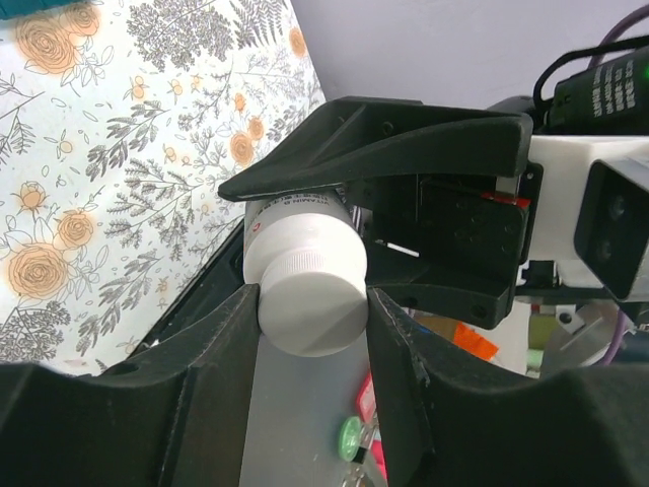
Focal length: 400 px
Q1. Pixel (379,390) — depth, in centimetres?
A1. 11.6 cm

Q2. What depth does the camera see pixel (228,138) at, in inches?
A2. 18.2 in

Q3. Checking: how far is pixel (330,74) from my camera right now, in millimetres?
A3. 655 mm

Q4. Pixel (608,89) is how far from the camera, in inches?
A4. 7.4 in

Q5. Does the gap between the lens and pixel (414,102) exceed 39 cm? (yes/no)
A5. No

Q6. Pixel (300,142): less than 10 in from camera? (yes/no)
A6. Yes

